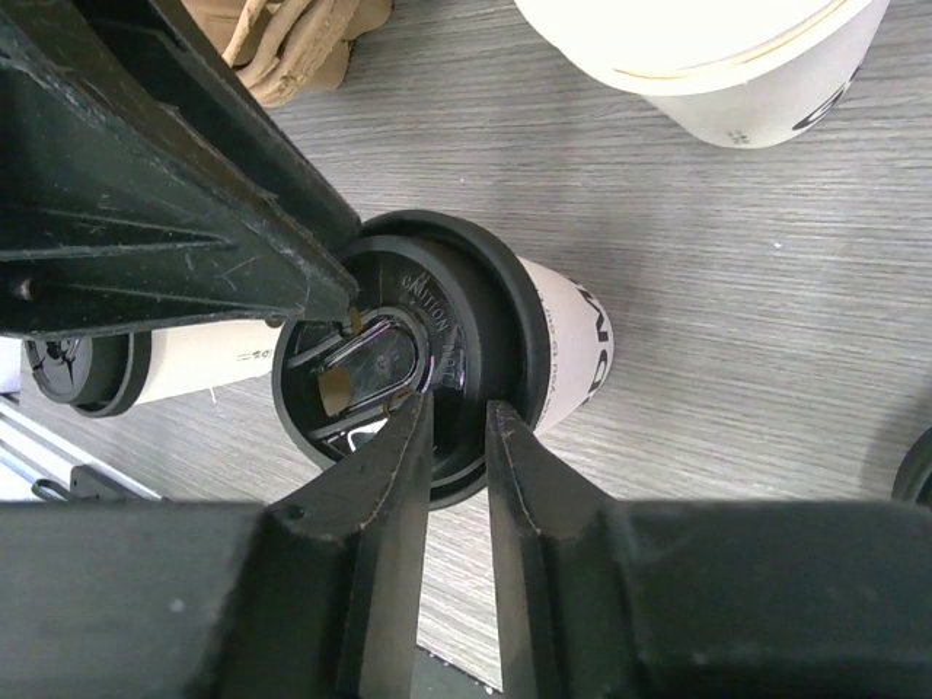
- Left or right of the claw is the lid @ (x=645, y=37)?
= right
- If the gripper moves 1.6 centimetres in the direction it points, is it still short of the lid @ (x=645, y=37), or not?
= yes
